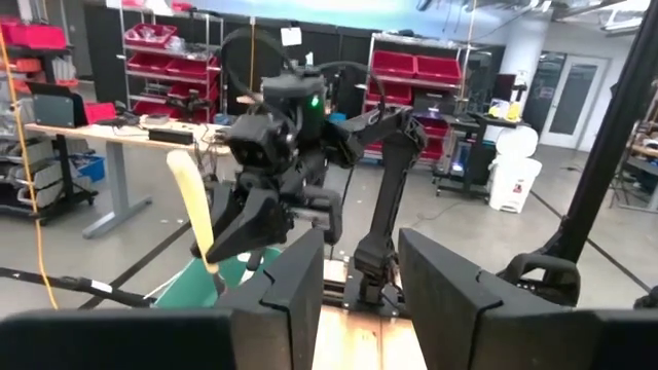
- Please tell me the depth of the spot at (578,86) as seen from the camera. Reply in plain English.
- The z-distance from the camera to the spot at (578,86) is 5101 mm.
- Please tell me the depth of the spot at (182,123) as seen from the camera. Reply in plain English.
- The z-distance from the camera to the spot at (182,123) is 2394 mm.
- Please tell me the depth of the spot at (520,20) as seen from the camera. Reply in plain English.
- The z-distance from the camera to the spot at (520,20) is 4713 mm.
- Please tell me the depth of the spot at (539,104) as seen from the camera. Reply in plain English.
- The z-distance from the camera to the spot at (539,104) is 5237 mm.
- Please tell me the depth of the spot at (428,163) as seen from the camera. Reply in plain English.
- The z-distance from the camera to the spot at (428,163) is 4509 mm.
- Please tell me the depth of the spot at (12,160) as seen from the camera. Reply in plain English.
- The z-distance from the camera to the spot at (12,160) is 2302 mm.
